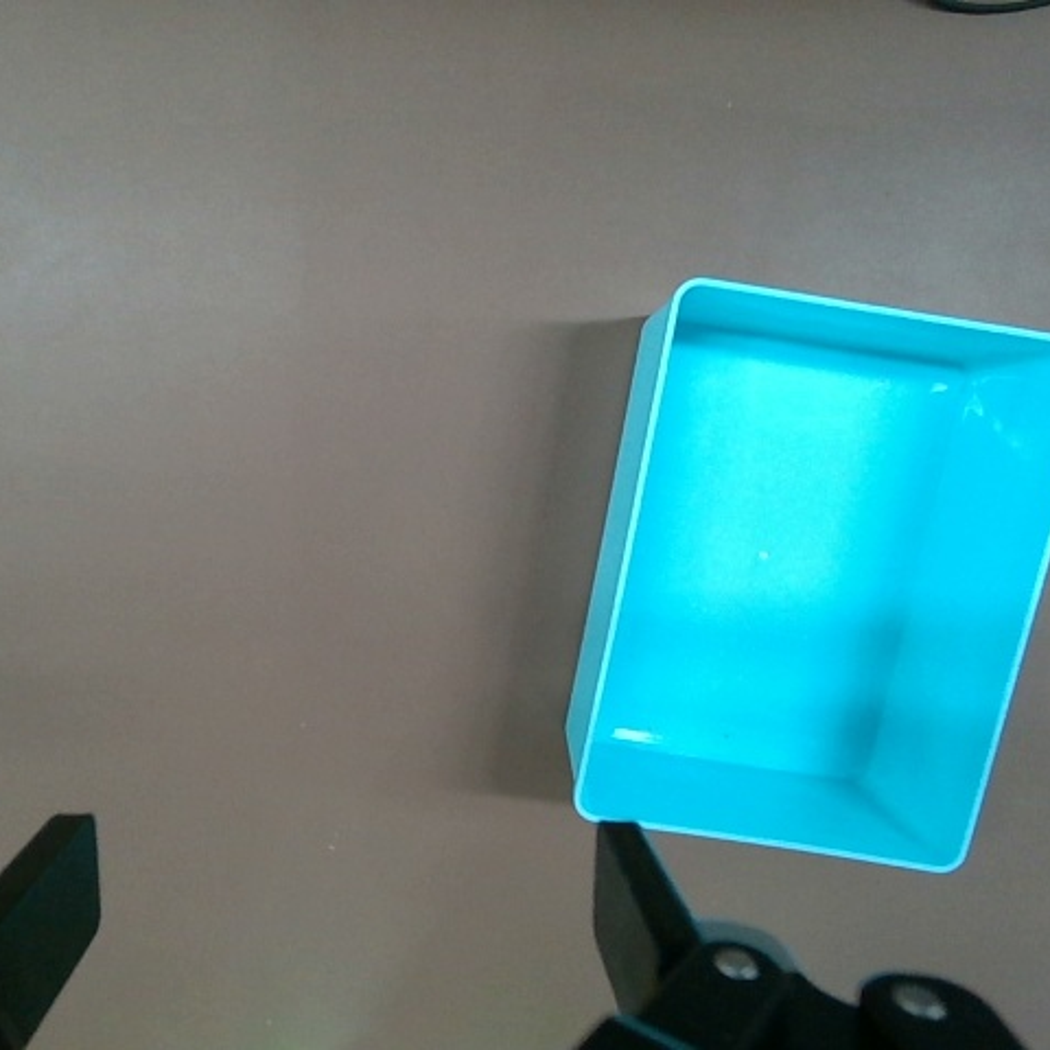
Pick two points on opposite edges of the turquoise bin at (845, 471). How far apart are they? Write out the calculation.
Physical size: about 31.8 cm
Edges: (776, 845), (880, 306)
Apparent size = sqrt((880 - 776)^2 + (845 - 306)^2) = 549 px
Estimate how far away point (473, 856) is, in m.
0.619
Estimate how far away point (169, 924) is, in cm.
63.3
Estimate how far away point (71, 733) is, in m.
0.612
